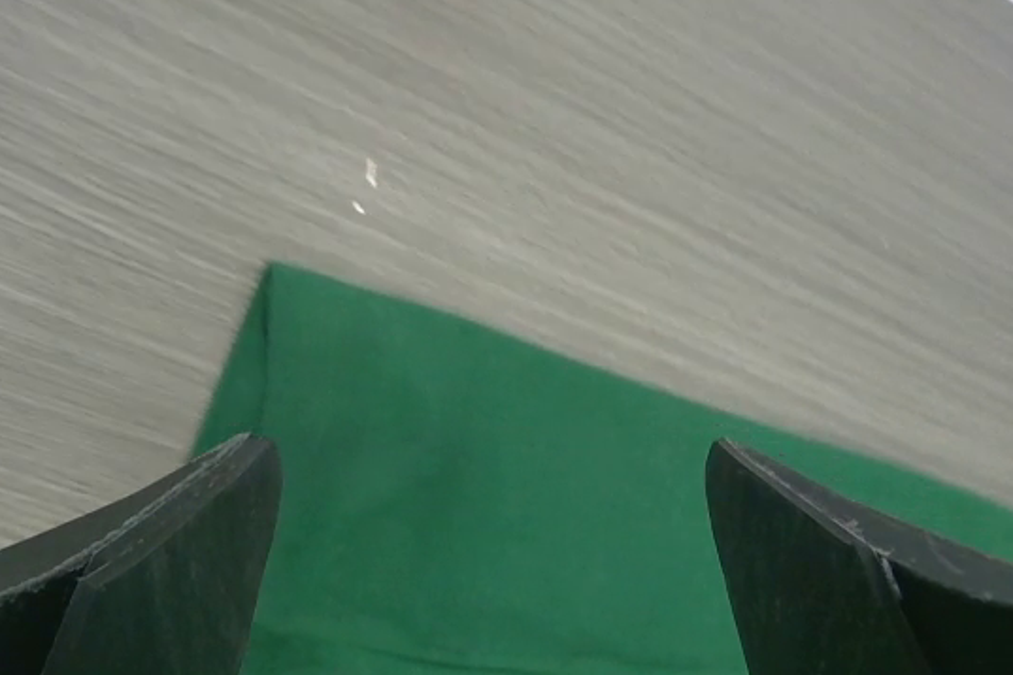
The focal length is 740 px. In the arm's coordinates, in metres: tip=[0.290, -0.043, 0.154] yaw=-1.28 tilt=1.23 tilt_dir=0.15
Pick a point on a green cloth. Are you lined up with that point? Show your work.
Green cloth: pixel (493, 634)
Going straight down, the gripper lands at: (354, 530)
Offset right in the image: about 0.053 m
Offset up in the image: about -0.036 m
Image right, in the arm's axes = (cos(yaw), sin(yaw)) = (cos(-1.28), sin(-1.28)) = (0.287, -0.958)
Image up, in the arm's axes = (-sin(yaw), cos(yaw)) = (0.958, 0.287)
Move = offset right * image right + offset up * image up = 0.053 * (0.287, -0.958) + (-0.036) * (0.958, 0.287) = (-0.019, -0.061) m
New position = tip + move = (0.290, -0.043) + (-0.019, -0.061) = (0.271, -0.104) m
Distance to move = sqrt((-0.019)^2 + (-0.061)^2) = 0.064 m
Lined up (within 0.02 m)? 0.064 >= 0.02, so no
